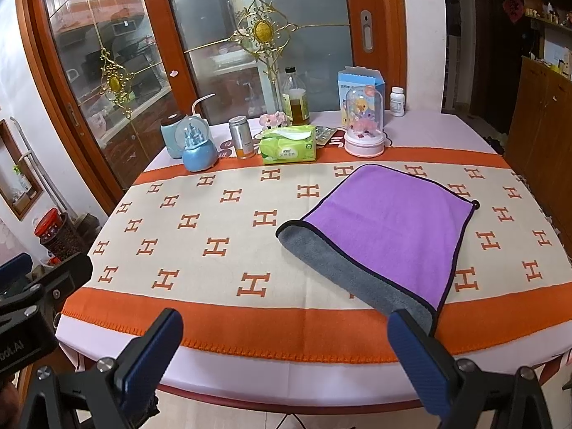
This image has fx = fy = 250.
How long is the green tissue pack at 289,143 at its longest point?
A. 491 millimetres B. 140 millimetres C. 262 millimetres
B
